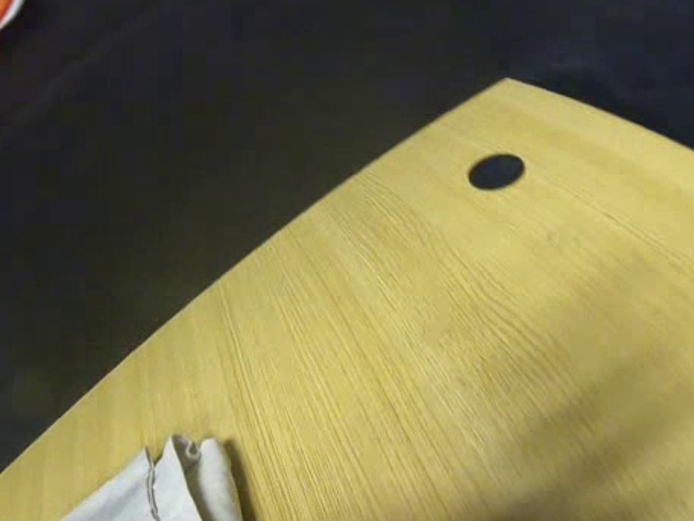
> At what distance from the camera does point (x=0, y=483) appear?
22.6 inches.
> What depth would a depth sensor at the camera report for point (x=366, y=419)?
13.3 inches.
> Tell me whether point (x=432, y=81) is closer to the camera than point (x=514, y=461). (yes/no)
No.
